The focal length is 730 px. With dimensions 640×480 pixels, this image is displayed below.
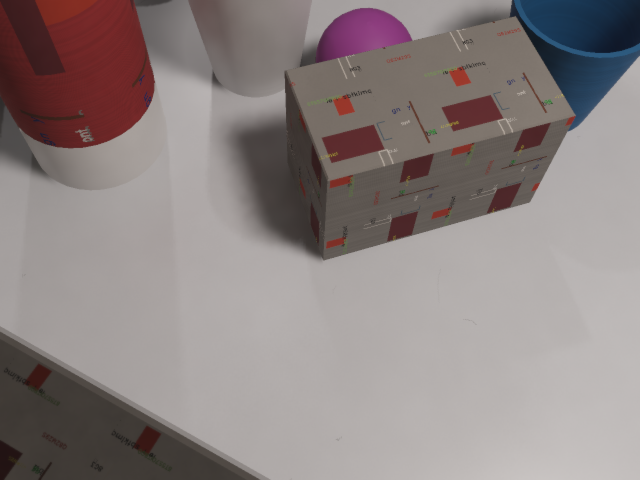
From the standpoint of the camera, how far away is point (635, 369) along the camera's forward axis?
1.188 ft

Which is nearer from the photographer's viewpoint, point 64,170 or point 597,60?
point 597,60

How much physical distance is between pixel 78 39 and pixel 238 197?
0.413ft

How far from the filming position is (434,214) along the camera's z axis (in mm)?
380

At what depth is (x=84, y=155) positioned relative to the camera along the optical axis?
37.6 centimetres

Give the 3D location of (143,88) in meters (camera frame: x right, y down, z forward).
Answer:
(-0.089, -0.076, 0.370)

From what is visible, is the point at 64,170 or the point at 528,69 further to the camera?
the point at 64,170

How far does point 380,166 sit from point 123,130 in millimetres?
139

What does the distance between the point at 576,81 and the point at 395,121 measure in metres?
0.110

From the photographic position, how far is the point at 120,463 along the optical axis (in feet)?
3.874

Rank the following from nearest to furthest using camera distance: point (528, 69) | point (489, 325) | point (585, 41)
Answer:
point (528, 69) → point (489, 325) → point (585, 41)

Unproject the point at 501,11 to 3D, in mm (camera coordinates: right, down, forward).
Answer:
(118, -148, 474)

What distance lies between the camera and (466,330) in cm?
37.0

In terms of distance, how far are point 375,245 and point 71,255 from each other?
16.1 centimetres

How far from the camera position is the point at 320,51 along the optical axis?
40.3 cm

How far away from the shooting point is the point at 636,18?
0.389 meters

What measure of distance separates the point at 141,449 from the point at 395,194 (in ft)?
3.199

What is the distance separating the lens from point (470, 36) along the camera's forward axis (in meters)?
0.358

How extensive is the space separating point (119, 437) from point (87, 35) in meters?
1.005

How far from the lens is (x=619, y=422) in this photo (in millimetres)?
350

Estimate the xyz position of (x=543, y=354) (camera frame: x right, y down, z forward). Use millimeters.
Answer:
(111, 57, 365)

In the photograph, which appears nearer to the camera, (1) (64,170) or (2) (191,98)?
(1) (64,170)

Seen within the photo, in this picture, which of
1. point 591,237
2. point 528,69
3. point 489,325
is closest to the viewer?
point 528,69
